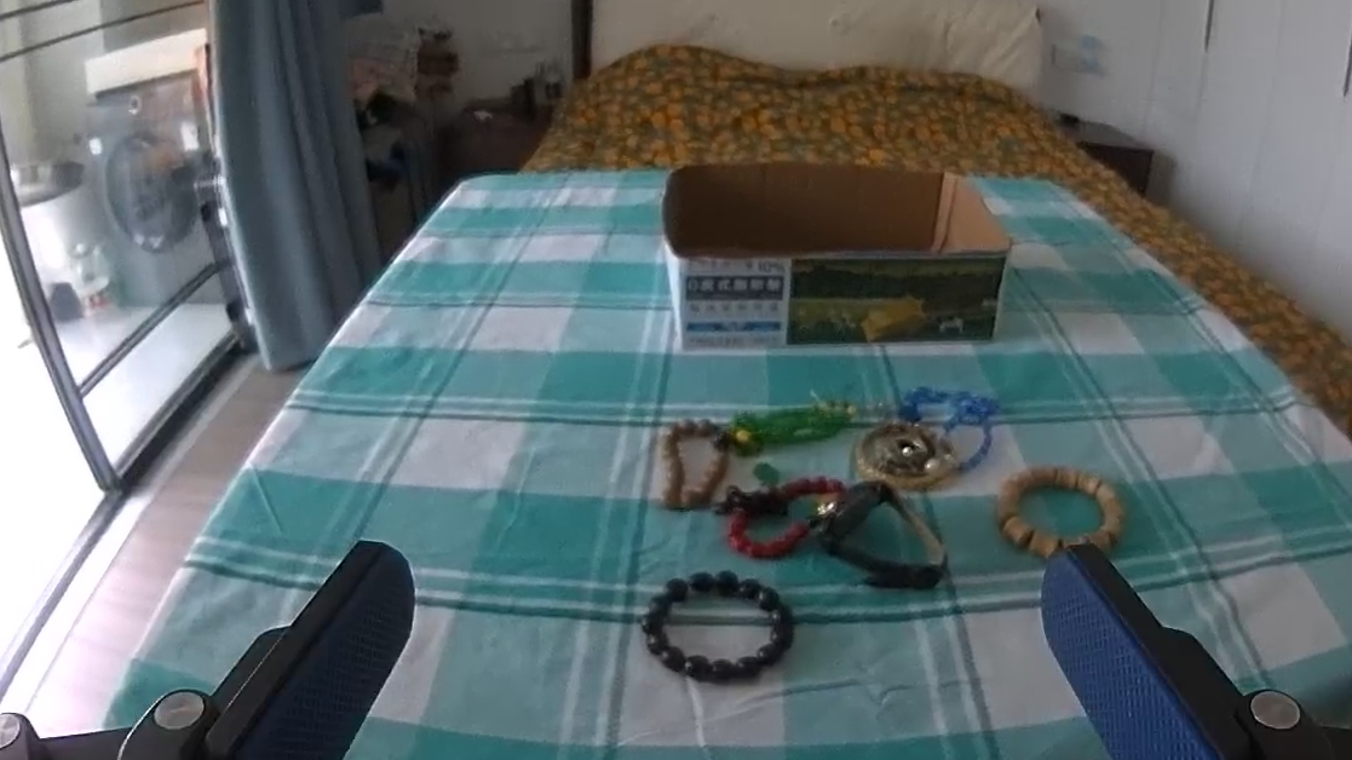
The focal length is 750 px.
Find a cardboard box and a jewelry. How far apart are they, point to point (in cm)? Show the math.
Cardboard box: pixel (763, 230), depth: about 76.8 cm
Jewelry: pixel (729, 585), depth: about 38.2 cm
Gap across the image: about 24.4 cm
Depth gap = 76.8 - 38.2 = 38.6 cm
Distance = sqrt(gap across the image^2 + depth gap^2) = sqrt(24.4^2 + 38.6^2) = 45.7 cm
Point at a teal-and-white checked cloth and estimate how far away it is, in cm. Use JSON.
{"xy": [479, 421], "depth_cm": 51.1}
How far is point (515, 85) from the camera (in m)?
2.699
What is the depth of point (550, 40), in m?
2.623
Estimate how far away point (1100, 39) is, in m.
2.668
